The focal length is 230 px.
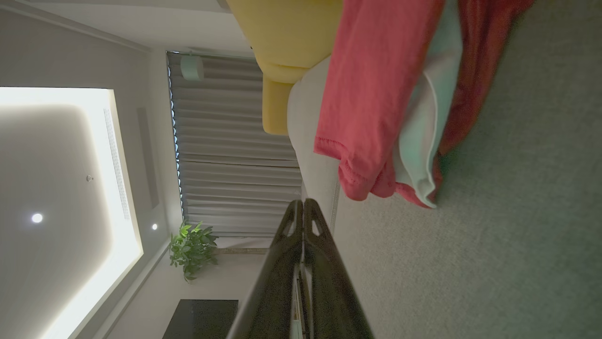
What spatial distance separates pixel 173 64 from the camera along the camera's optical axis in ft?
10.52

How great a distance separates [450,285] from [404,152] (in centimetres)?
8.9

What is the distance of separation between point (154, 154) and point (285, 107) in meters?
2.24

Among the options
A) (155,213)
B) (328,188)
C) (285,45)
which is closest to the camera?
(328,188)

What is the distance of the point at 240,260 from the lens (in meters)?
3.67

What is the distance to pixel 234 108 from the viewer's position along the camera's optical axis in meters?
3.46

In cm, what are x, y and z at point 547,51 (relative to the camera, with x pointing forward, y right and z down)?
(9.6, 10.9, -6.1)

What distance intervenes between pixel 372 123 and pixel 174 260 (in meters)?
3.78

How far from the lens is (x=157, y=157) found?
139.90 inches

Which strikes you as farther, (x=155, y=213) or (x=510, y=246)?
(x=155, y=213)

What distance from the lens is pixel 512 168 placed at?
11.2cm

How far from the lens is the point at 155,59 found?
10.237 feet

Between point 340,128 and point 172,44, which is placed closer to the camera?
point 340,128

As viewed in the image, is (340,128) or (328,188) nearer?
(340,128)

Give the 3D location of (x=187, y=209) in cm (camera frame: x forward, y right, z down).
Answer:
(396.6, -195.6, 36.4)

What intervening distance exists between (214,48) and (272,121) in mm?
1086

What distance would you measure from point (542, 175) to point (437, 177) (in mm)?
56

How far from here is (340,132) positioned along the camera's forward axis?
202mm

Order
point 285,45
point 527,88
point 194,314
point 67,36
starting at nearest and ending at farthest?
point 527,88 → point 285,45 → point 67,36 → point 194,314

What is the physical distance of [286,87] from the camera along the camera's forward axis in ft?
8.47

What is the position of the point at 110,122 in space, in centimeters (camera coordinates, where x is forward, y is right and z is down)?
(241.1, -203.7, -69.8)

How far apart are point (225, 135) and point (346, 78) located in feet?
12.13

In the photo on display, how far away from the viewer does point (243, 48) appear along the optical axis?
8.453 feet
